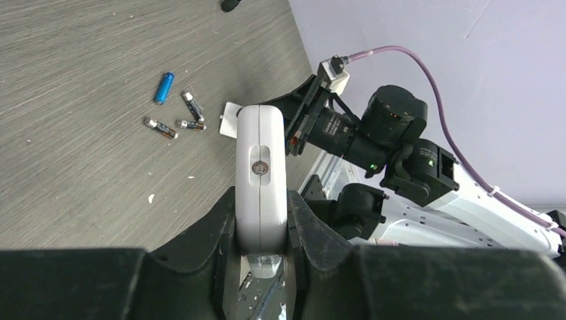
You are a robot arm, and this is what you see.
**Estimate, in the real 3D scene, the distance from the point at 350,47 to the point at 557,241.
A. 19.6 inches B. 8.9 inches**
A. 19.6 inches

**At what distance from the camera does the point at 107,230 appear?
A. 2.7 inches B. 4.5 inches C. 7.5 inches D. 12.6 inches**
D. 12.6 inches

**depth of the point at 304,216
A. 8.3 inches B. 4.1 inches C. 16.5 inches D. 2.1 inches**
B. 4.1 inches

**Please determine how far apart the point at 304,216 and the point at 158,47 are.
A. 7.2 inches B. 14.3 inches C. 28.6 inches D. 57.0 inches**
B. 14.3 inches

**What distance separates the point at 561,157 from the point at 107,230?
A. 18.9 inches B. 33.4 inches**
B. 33.4 inches

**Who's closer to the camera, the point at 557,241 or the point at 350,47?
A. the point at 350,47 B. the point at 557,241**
B. the point at 557,241

